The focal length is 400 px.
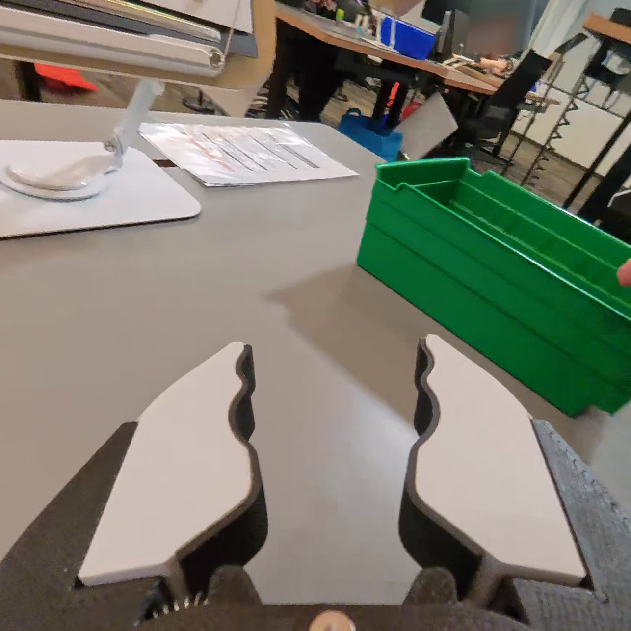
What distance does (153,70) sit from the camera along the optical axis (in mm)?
325

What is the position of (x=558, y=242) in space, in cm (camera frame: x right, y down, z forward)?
(29.3, -8.2, 47.0)

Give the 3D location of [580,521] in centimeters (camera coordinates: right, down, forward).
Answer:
(4.6, 3.6, 6.1)

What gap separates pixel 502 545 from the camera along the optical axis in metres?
0.058

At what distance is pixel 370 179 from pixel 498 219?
24.4 centimetres

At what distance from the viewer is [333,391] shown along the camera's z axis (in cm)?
28.7

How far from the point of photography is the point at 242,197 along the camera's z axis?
50.0 centimetres

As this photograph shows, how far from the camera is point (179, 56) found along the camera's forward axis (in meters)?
0.317

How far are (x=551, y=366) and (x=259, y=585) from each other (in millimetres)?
290

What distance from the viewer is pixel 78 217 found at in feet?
1.213

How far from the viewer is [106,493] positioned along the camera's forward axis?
0.072 m

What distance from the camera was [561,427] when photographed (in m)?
0.318

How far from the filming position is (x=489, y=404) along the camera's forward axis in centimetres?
9.0

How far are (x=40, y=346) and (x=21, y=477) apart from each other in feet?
0.299

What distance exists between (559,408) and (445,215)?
0.200 m

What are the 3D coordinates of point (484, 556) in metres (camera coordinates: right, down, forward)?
(0.027, 0.039, 0.056)
